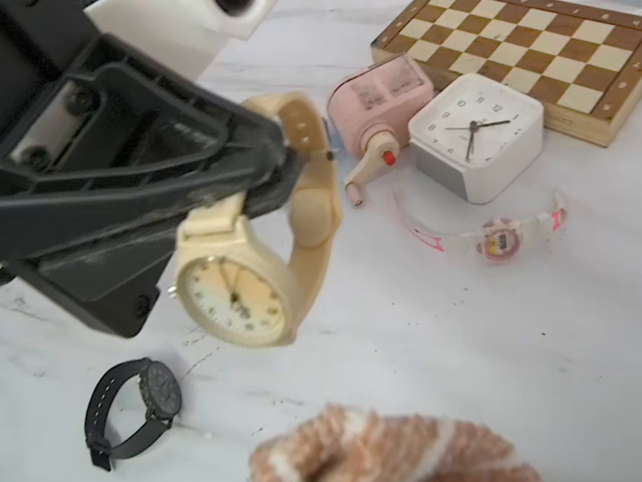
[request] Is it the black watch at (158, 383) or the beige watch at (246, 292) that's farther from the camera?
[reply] The black watch.
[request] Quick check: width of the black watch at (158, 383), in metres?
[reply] 0.077 metres.
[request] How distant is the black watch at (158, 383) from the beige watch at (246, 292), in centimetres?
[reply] 29.5 centimetres.
